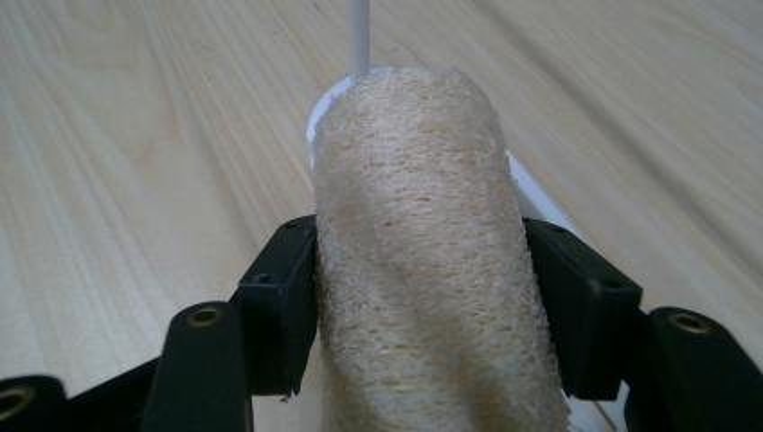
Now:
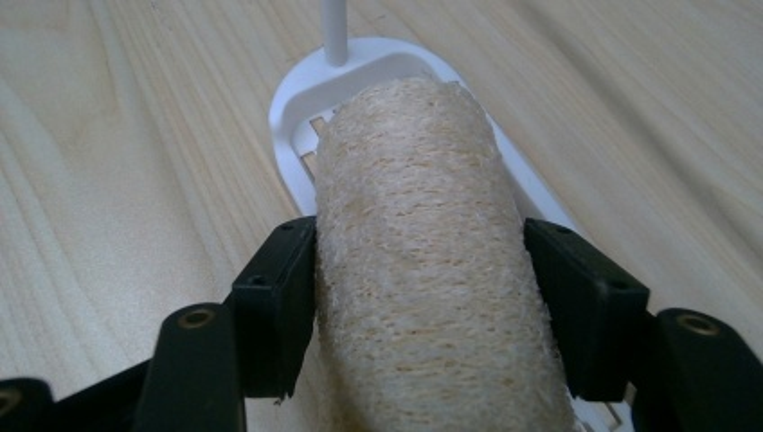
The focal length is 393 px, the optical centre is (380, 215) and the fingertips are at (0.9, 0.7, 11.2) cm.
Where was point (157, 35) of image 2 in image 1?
[208, 70]
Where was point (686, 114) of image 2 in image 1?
[658, 123]
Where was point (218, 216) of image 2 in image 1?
[264, 217]
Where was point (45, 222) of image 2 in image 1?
[124, 224]
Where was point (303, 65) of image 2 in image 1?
[330, 93]
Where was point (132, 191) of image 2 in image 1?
[192, 199]
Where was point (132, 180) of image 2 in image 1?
[192, 190]
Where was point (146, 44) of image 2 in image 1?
[199, 78]
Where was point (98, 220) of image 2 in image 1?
[165, 224]
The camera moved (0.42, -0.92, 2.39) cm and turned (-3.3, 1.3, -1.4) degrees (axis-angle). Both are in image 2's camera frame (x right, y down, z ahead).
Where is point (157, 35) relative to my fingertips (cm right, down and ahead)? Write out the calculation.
In image 1: (208, 70)
Lens distortion: small
Corrected for the turn = (208, 70) rotated by (3.3, -1.3, 1.4) degrees = (197, 38)
Shift in x = 197 - 157 = 40 px
Pixels from centre = 197 - 380 = -183 px
Depth = (focal length * move right - pixels from centre * move ahead) / shift = (393 * 0.42 - (-183) * 2.39) / 40 = (165.06 - (-437.37)) / 40 = 602.43 / 40 = 15.1 cm
Right of the camera: about -8.7 cm
Down from the camera: about -7.0 cm
Offset = (right, down, depth) - fingertips = (-8.7, -7.0, 15.1) - (0.9, 0.7, 11.2) = (-9.6, -7.7, 3.9) cm
Between the fingers? no
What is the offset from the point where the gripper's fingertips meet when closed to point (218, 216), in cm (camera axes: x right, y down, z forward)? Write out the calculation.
In image 1: (264, 217)
Lens distortion: small
Corrected for the turn = (264, 217) rotated by (3.3, -1.3, 1.4) degrees = (254, 191)
Shift in x = 254 - 218 = 36 px
Pixels from centre = 254 - 380 = -126 px
Depth = (focal length * move right - pixels from centre * move ahead) / shift = (393 * 0.42 - (-126) * 2.39) / 36 = (165.06 - (-301.14)) / 36 = 466.2 / 36 = 12.9 cm
Right of the camera = (x - centre x) * depth / focal length = (218 - 380) * 12.9 / 393 = -5.3 cm
Down from the camera = (y - centre y) * depth / focal length = (216 - 215) * 12.9 / 393 = 0.0 cm
Offset = (right, down, depth) - fingertips = (-5.3, 0.0, 12.9) - (0.9, 0.7, 11.2) = (-6.2, -0.7, 1.7) cm
Between the fingers? no
